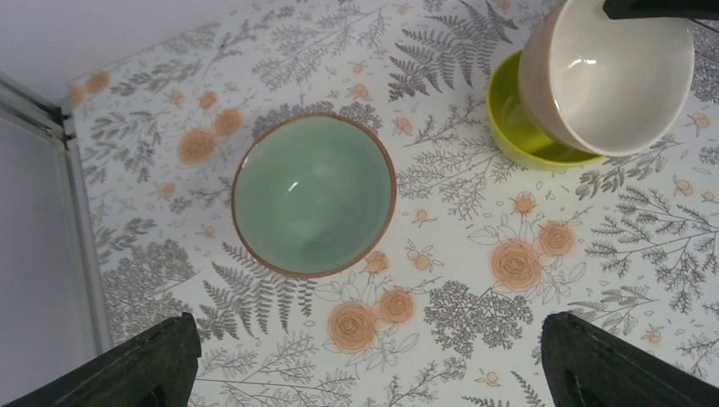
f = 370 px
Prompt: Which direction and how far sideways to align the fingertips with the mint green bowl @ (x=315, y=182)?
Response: left by 4.2 cm

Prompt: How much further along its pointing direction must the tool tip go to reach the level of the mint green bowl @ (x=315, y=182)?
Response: roughly 20.8 cm

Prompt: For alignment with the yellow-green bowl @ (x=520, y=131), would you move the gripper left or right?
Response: right

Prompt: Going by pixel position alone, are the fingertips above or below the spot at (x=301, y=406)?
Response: above

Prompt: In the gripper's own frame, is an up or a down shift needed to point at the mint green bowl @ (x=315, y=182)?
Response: down

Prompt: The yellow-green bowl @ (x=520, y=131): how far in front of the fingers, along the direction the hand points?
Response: roughly 26.0 cm

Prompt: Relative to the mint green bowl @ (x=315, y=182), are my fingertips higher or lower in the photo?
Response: lower

